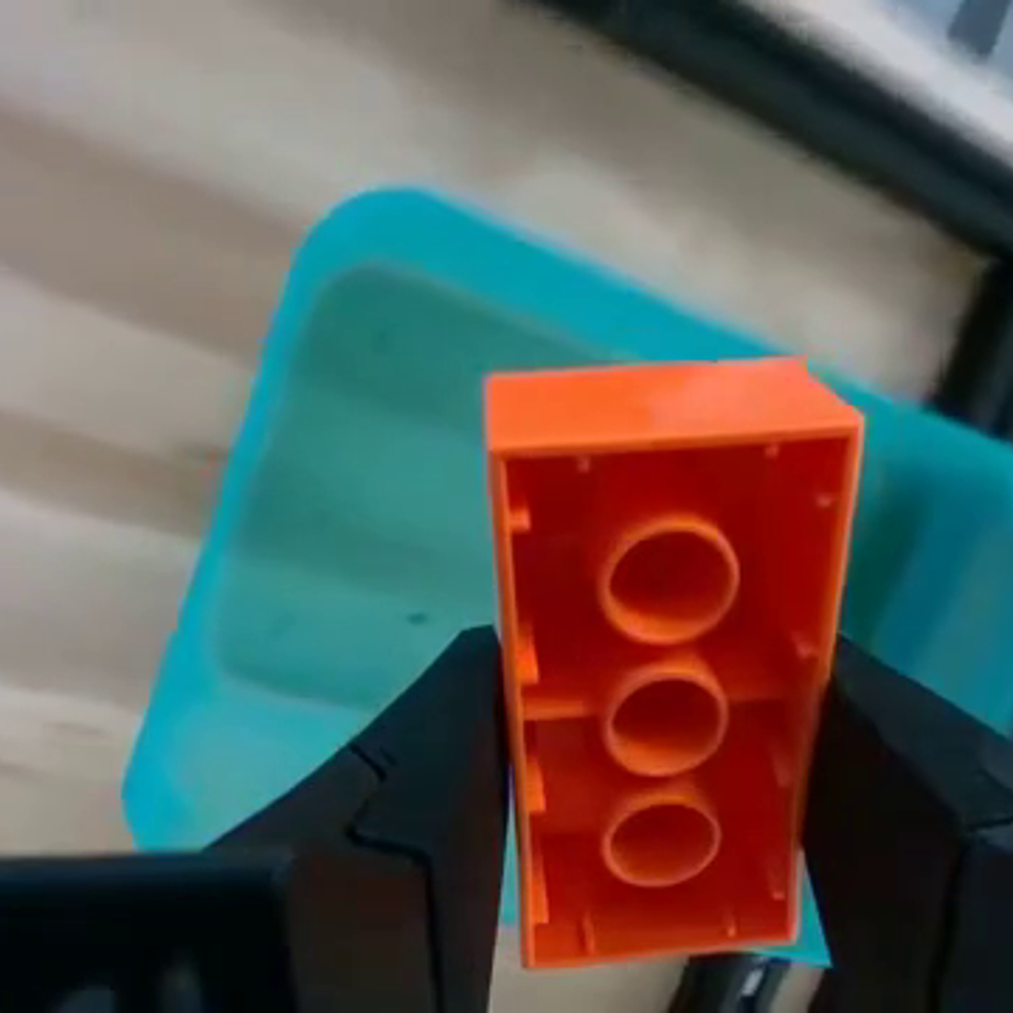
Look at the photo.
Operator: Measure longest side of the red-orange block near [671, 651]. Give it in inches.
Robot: 2.6
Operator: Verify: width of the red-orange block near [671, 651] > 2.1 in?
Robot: No
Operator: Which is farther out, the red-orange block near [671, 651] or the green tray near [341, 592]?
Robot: green tray
